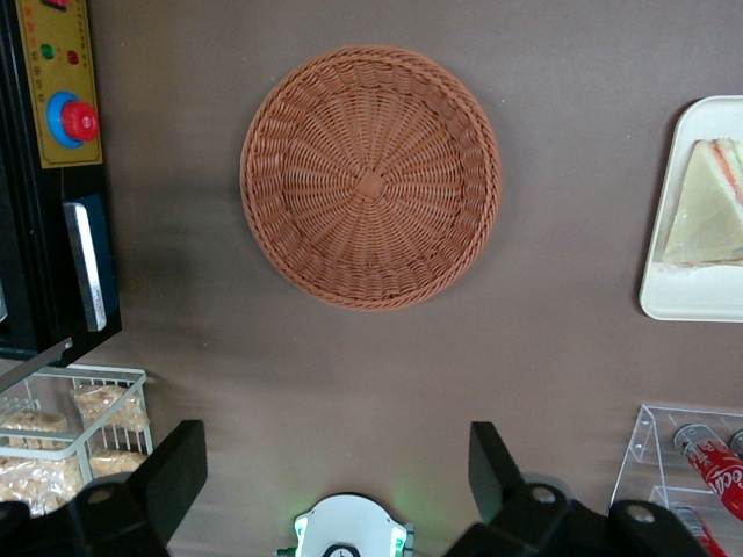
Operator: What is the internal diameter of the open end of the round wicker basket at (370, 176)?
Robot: 10.8in
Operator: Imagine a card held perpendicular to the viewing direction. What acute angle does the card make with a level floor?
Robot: 21 degrees
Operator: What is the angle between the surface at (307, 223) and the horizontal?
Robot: 2 degrees
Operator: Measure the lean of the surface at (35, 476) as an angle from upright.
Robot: 74 degrees
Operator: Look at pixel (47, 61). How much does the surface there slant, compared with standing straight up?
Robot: 1 degree
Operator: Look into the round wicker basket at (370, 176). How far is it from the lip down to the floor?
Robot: 1.8in
